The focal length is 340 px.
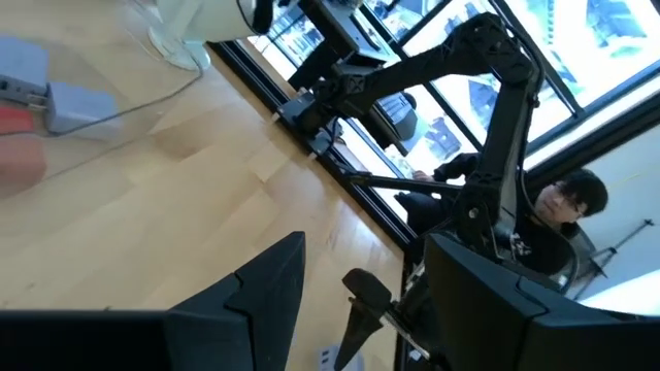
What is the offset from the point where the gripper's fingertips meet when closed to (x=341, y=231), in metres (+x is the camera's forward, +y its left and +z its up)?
(0.509, -0.006, -0.059)

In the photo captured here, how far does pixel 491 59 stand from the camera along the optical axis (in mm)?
445

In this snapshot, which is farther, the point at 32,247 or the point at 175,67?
the point at 175,67

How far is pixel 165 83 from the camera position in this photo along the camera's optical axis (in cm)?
49.5

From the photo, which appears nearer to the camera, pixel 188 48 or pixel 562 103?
pixel 188 48

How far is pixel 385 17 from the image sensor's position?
315.2 cm

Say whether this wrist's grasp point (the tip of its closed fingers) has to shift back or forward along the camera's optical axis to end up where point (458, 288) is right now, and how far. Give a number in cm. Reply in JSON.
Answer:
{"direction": "back", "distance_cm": 2.7}

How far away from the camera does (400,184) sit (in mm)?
678

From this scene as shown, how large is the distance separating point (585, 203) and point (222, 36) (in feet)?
5.135

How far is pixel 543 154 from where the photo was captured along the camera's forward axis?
3.179 meters

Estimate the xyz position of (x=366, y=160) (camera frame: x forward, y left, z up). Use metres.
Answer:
(0.870, -0.087, 0.075)

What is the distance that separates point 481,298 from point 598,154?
656 mm

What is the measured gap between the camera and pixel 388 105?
104.4 cm

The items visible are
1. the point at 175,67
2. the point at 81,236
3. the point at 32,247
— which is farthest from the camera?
the point at 175,67

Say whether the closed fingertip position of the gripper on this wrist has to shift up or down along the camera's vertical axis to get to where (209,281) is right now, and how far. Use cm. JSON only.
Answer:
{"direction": "down", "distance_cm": 8.2}

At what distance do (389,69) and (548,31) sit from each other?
3.080m

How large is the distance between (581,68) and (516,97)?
3.267 meters

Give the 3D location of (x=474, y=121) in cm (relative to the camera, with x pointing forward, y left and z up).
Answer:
(332.0, -141.5, 67.7)

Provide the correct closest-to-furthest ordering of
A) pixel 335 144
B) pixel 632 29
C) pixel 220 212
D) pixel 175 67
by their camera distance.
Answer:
pixel 220 212, pixel 175 67, pixel 335 144, pixel 632 29

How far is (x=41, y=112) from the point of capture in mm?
327

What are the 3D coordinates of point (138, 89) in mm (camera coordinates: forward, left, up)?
(449, 263, 135)

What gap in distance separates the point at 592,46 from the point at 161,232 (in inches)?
142.98

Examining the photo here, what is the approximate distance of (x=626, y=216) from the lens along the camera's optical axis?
275.7 centimetres

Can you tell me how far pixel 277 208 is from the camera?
20.48 inches

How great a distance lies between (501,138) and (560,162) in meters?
0.268

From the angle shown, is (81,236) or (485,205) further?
(485,205)

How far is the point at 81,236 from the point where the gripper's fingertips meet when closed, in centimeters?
29.8
